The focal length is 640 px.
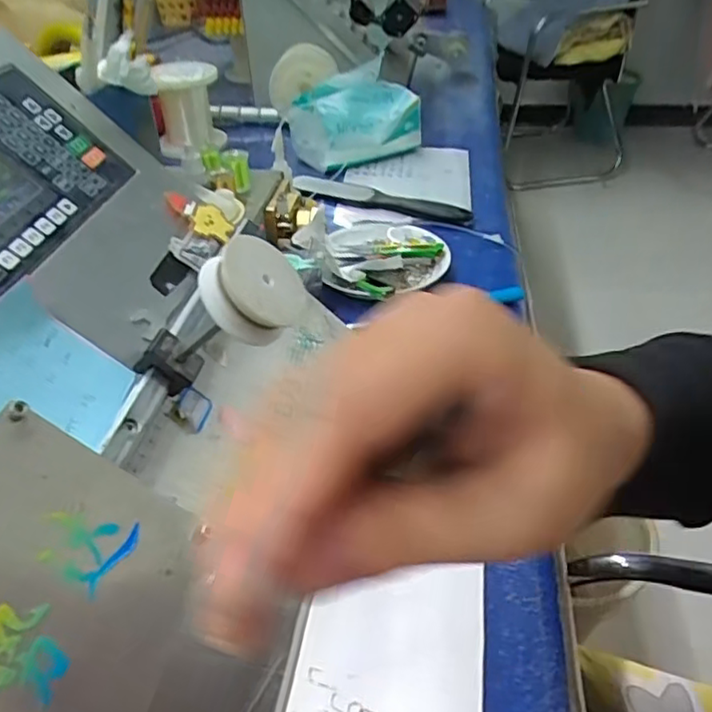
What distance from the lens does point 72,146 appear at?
395mm

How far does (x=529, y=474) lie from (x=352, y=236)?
52.4cm

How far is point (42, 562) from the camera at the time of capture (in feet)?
0.730

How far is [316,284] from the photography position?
569mm

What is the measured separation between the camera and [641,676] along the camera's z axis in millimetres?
577

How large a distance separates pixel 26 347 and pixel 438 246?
0.402 meters

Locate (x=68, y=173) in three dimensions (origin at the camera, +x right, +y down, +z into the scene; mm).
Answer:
(-173, -110, 381)

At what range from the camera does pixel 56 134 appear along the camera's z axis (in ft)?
1.281

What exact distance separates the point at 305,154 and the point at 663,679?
0.689 metres

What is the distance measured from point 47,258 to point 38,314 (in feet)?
0.143

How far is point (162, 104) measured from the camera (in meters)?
0.828

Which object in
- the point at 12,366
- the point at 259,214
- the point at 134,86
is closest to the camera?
the point at 12,366

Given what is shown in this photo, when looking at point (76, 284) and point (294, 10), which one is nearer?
point (76, 284)

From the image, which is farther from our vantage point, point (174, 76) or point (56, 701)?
point (174, 76)

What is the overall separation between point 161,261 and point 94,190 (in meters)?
0.058

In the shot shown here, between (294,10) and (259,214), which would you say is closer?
(259,214)

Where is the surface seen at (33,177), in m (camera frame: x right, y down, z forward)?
(-0.184, -0.102, 0.362)

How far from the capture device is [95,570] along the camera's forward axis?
23.4 centimetres

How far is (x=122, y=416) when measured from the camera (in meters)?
0.309

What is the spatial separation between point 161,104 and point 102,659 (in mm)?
764

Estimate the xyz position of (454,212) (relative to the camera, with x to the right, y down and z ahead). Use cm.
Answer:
(10.8, -15.9, 70.3)

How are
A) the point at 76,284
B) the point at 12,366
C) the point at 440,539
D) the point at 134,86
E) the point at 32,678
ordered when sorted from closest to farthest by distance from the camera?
the point at 440,539 → the point at 32,678 → the point at 12,366 → the point at 76,284 → the point at 134,86

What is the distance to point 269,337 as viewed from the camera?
296 mm
